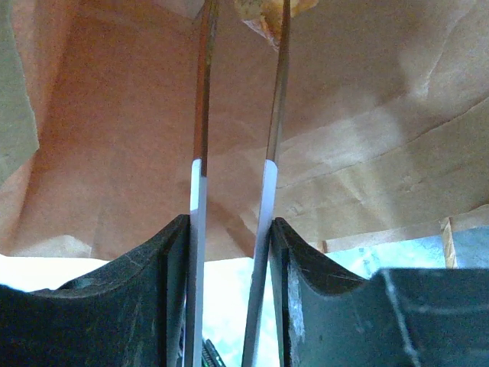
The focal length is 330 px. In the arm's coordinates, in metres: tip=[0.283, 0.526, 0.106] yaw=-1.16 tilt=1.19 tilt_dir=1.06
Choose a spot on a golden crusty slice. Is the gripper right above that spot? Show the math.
Golden crusty slice: pixel (262, 18)
Spot straight below the gripper: (344, 211)
Error right in the image ≈ -0.064 m
Error up in the image ≈ 0.131 m
Image right, in the arm's axes = (cos(yaw), sin(yaw)) = (cos(-1.16), sin(-1.16)) = (0.399, -0.917)
Image up, in the arm's axes = (-sin(yaw), cos(yaw)) = (0.917, 0.399)
Move = error right × image right + error up × image up = -0.064 × (0.399, -0.917) + 0.131 × (0.917, 0.399) = (0.095, 0.111) m
Target = tip + move = (0.283, 0.526) + (0.095, 0.111) = (0.378, 0.637) m
Distance to move = √(0.095² + 0.111²) = 0.146 m
Lined up (within 0.02 m)? 0.146 ≥ 0.02, so no
